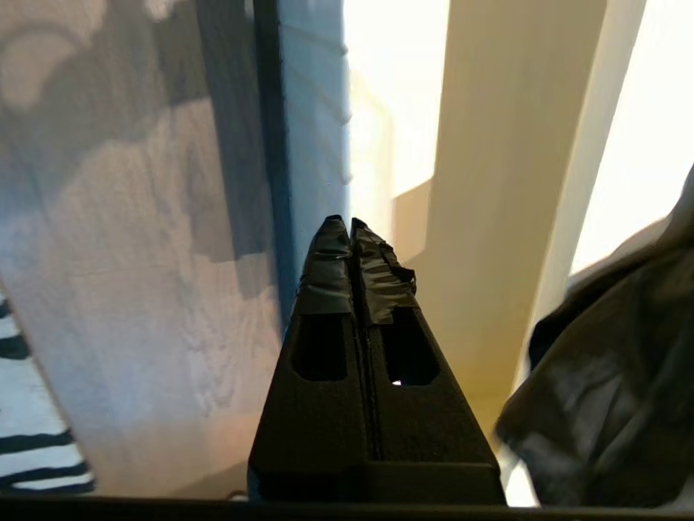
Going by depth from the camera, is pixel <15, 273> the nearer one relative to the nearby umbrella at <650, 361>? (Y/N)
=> N.
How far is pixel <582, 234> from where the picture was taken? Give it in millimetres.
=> Approximately 204 mm.
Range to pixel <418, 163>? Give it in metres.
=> Approximately 0.31 m.
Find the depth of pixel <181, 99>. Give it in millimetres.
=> Approximately 518 mm.
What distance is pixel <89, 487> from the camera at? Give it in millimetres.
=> Approximately 758 mm.
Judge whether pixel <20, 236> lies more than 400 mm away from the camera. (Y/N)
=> Y.
